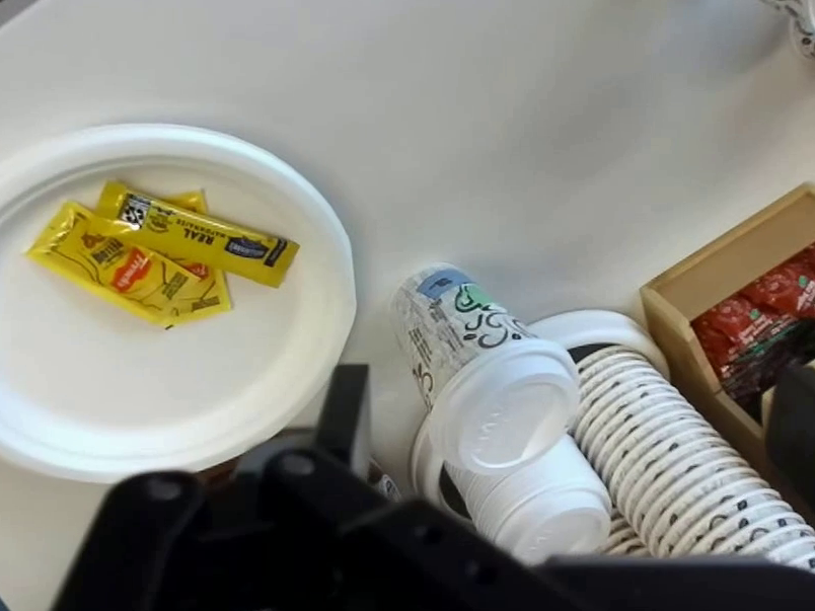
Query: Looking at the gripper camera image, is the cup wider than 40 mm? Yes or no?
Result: yes
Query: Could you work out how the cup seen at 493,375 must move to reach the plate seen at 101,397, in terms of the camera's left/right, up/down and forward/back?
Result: 222 mm left / 17 mm down / 43 mm forward
